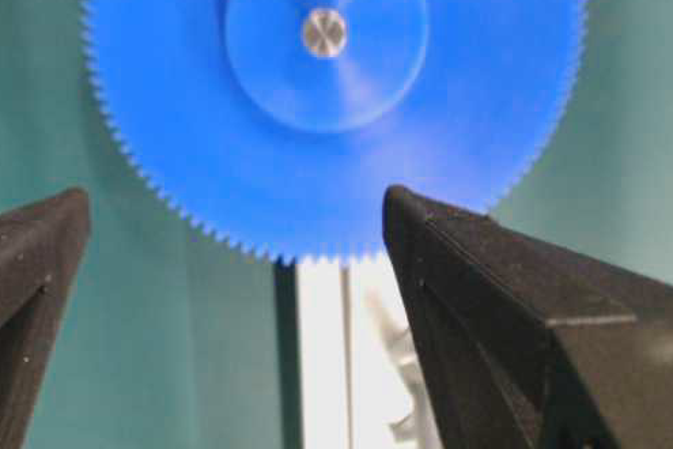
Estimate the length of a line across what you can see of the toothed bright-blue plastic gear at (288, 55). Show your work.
Physical span ≈ 15.1 cm
Edge pixels: (89, 55), (579, 55)
Span in the image = 579 − 89 = 490 px
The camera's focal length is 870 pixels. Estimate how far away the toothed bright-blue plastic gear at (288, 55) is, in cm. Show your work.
Distance = focal length × physical span / span in the image = 870 × 15.1 / 490 = 26.8 cm
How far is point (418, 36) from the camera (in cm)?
26.1
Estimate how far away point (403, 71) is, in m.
0.26
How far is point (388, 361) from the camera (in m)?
0.32
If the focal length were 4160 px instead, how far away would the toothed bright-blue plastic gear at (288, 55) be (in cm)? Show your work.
Distance = focal length × physical span / span in the image = 4160 × 15.1 / 490 = 128.2 cm
